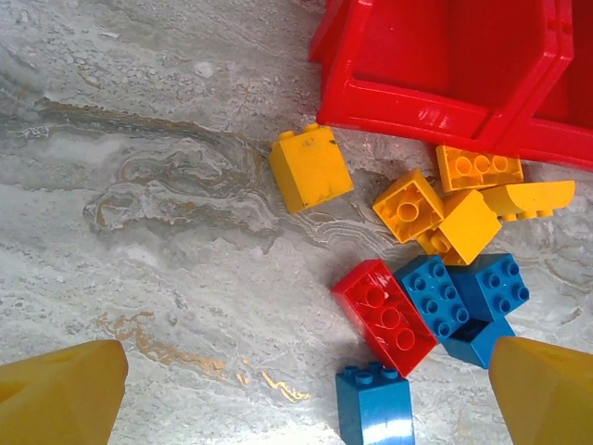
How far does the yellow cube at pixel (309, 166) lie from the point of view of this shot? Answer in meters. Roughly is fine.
0.20 meters
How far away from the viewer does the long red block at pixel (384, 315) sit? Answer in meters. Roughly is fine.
0.22 meters
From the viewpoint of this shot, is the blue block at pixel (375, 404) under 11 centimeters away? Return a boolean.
False
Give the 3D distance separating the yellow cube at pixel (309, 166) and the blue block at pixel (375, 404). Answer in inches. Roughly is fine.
5 inches
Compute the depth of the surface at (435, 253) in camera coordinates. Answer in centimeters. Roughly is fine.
24 centimeters
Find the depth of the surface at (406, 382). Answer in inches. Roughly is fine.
8 inches
